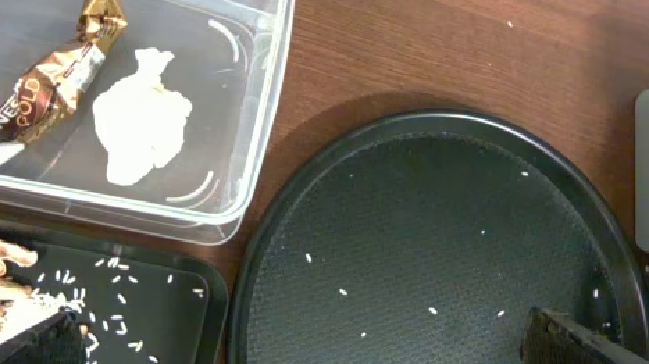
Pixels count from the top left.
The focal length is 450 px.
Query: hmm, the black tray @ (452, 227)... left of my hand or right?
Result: Right.
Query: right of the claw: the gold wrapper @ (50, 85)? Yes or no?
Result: No.
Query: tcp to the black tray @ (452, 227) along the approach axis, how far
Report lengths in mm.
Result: 250 mm.
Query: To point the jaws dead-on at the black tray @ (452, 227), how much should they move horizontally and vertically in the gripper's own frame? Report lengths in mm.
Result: 122 mm right; 134 mm down.
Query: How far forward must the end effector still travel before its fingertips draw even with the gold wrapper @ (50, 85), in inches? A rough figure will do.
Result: 9 in.
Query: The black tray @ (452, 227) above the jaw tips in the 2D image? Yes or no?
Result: Yes.
